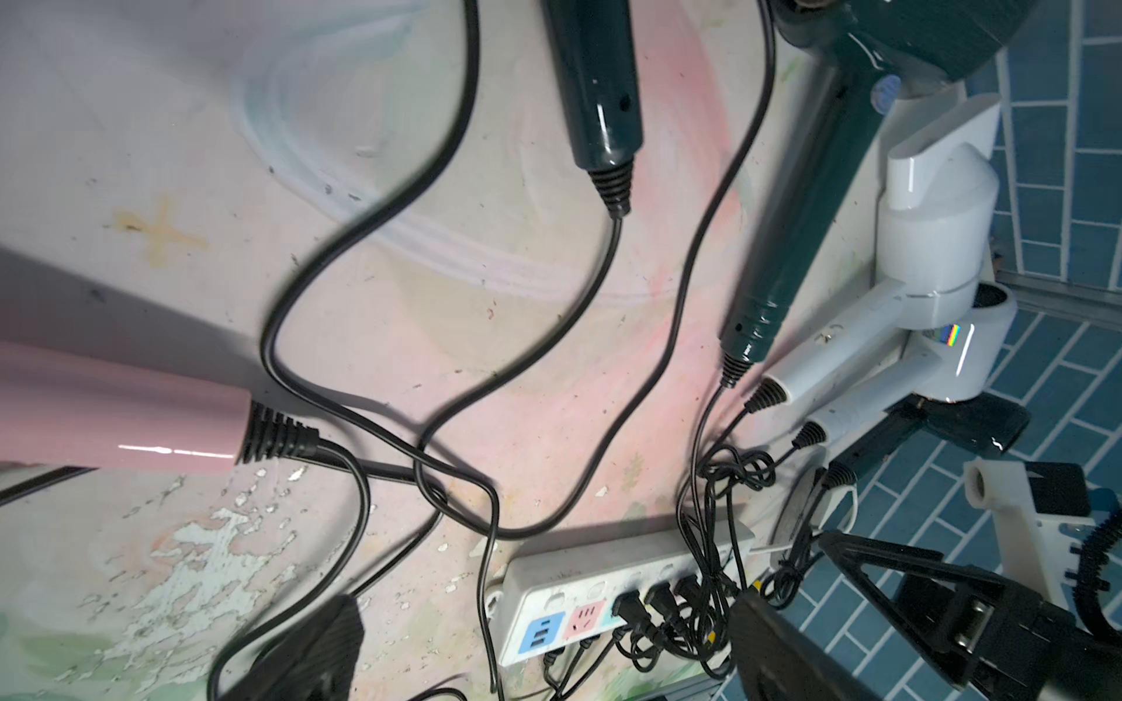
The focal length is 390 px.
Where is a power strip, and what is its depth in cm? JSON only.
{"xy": [563, 587], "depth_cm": 29.1}
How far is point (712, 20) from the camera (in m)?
0.20
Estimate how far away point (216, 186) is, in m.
0.14
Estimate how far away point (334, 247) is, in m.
0.16
